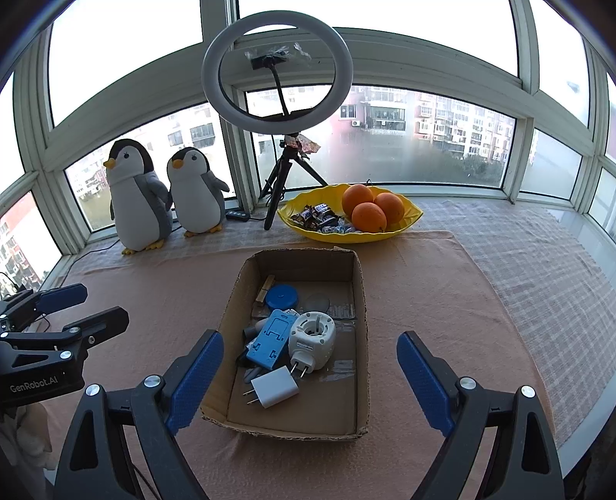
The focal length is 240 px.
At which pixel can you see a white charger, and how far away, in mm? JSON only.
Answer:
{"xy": [275, 387], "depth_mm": 235}

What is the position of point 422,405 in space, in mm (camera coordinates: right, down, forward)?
(46, 61, 73)

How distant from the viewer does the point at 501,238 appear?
464mm

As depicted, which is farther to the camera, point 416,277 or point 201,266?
point 201,266

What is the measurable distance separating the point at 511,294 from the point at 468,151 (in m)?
0.47

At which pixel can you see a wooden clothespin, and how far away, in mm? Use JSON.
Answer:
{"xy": [266, 289], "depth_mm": 370}

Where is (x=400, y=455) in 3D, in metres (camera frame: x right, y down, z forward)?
(0.103, 0.224, 0.178)

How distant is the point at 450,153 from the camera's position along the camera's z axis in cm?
58.7

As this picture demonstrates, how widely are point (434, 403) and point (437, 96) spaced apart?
2.303ft

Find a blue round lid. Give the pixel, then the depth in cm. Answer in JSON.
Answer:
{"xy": [283, 296], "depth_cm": 35.1}

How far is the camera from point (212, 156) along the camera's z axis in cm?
56.0

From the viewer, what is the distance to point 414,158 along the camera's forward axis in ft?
1.98

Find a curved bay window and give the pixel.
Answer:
[424,127]

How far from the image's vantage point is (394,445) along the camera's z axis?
0.620 feet

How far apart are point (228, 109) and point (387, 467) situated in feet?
1.90

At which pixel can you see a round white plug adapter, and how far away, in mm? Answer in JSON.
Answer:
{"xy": [312, 339], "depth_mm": 255}

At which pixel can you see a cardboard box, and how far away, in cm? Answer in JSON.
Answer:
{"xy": [362, 346], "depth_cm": 25.3}

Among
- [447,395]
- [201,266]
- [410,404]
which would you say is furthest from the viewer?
[201,266]

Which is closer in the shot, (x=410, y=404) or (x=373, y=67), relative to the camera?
(x=410, y=404)

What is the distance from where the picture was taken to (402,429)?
20.3 centimetres

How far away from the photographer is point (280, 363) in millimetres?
280

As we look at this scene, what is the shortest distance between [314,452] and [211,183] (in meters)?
0.54

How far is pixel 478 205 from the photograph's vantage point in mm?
591
